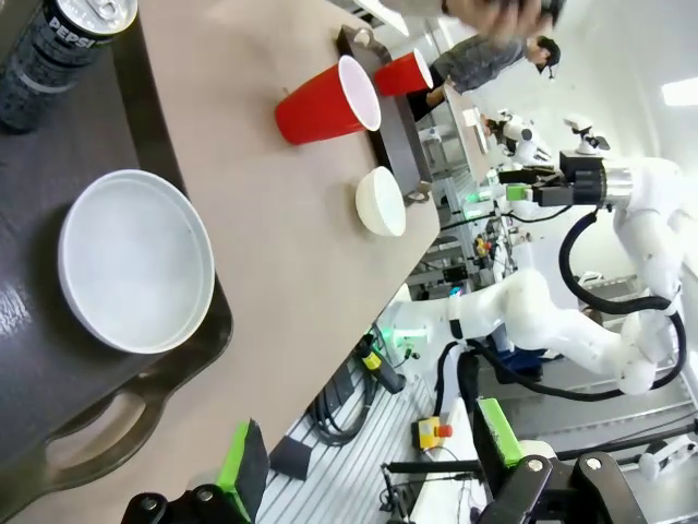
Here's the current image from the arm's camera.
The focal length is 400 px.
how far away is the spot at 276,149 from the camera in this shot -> About 48.3 centimetres.
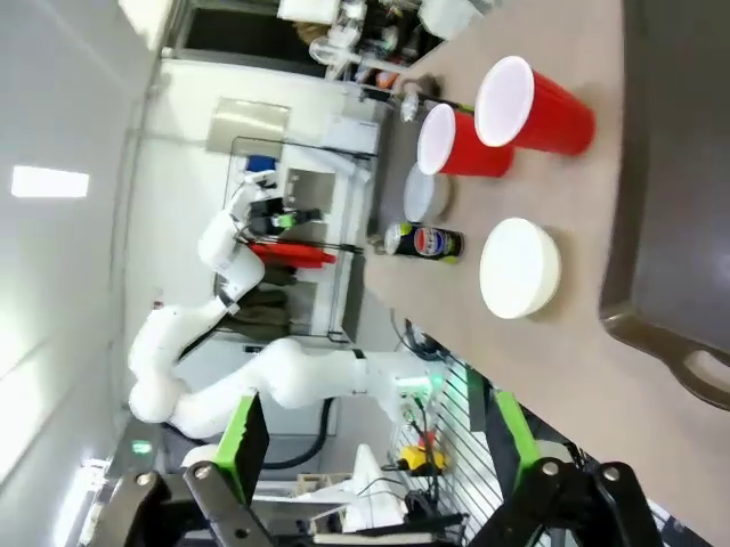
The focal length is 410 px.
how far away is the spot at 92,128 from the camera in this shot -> About 247.5 centimetres.
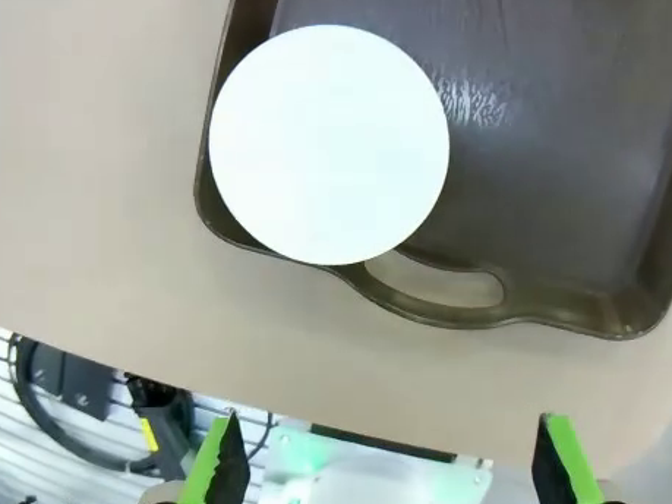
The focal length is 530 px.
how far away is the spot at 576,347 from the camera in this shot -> About 32.0 centimetres.
